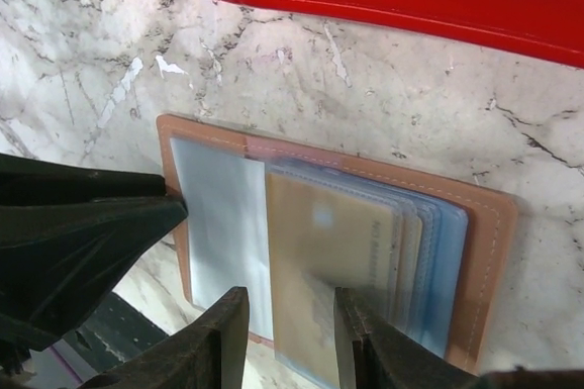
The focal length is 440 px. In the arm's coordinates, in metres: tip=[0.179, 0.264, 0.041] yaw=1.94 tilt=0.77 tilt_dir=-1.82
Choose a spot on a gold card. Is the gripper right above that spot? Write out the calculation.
Gold card: pixel (334, 233)
Where the gripper would land: (327, 271)
Gap right in the picture: about 0.002 m
Gap up in the picture: about 0.017 m
Picture right, in the arm's axes = (cos(yaw), sin(yaw)) = (cos(1.94), sin(1.94)) = (-0.361, 0.933)
Picture up, in the arm's axes = (-sin(yaw), cos(yaw)) = (-0.933, -0.361)
Move = gap right * picture right + gap up * picture up = 0.002 * (-0.361, 0.933) + 0.017 * (-0.933, -0.361) = (-0.017, -0.004) m
Target = tip + move = (0.179, 0.264) + (-0.017, -0.004) = (0.162, 0.260) m
Length of the move = sqrt((-0.017)^2 + (-0.004)^2) = 0.017 m
Lined up (within 0.02 m)? 0.017 < 0.02, so yes
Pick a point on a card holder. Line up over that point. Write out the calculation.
Card holder: pixel (489, 207)
Where the gripper would land: (327, 271)
Gap right in the picture: about 0.050 m
Gap up in the picture: about 0.036 m
Picture right, in the arm's axes = (cos(yaw), sin(yaw)) = (cos(1.94), sin(1.94)) = (-0.361, 0.933)
Picture up, in the arm's axes = (-sin(yaw), cos(yaw)) = (-0.933, -0.361)
Move = gap right * picture right + gap up * picture up = 0.050 * (-0.361, 0.933) + 0.036 * (-0.933, -0.361) = (-0.052, 0.034) m
Target = tip + move = (0.179, 0.264) + (-0.052, 0.034) = (0.127, 0.298) m
Length of the move = sqrt((-0.052)^2 + 0.034^2) = 0.062 m
Lined up to begin with (within 0.02 m)? 0.062 >= 0.02, so no
